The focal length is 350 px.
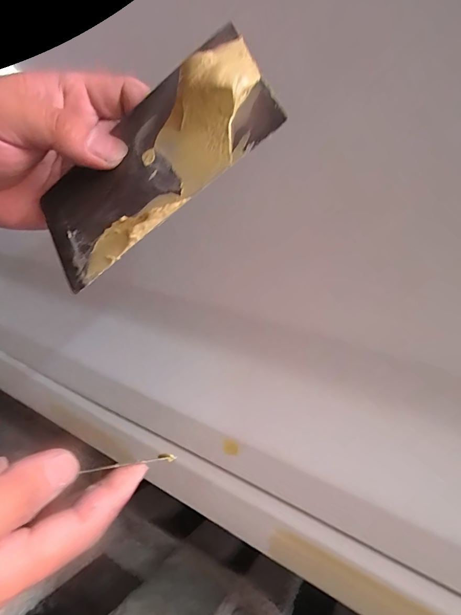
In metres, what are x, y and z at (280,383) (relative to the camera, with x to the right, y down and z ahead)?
(0.035, 0.053, 0.243)

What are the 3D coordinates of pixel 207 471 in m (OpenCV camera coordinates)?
(-0.018, 0.127, 0.270)

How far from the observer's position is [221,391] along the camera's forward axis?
256 mm

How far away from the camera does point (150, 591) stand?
44.8 centimetres

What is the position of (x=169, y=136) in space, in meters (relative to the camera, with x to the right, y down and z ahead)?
(-0.029, -0.083, 0.169)

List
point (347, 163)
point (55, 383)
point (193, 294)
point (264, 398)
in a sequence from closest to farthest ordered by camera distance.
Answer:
point (347, 163) → point (264, 398) → point (193, 294) → point (55, 383)

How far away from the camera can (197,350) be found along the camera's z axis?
0.272 m

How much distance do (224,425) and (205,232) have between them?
0.510ft

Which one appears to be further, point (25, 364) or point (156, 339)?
point (25, 364)

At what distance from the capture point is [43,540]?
0.150 meters

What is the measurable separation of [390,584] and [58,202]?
0.946 feet

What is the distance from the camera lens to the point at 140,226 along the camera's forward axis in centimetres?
16.0

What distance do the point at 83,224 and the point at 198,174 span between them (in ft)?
0.223

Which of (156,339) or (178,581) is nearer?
(156,339)

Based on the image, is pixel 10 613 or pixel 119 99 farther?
pixel 10 613

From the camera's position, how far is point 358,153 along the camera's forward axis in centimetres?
17.6

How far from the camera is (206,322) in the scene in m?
0.271

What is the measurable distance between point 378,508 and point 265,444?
0.075 meters

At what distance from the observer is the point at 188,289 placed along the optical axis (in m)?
0.288

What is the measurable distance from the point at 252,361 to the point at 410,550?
0.140m

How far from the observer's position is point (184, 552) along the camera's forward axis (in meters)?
0.513

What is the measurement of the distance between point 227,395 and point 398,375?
0.115 meters

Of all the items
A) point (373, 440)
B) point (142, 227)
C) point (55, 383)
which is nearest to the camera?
point (142, 227)
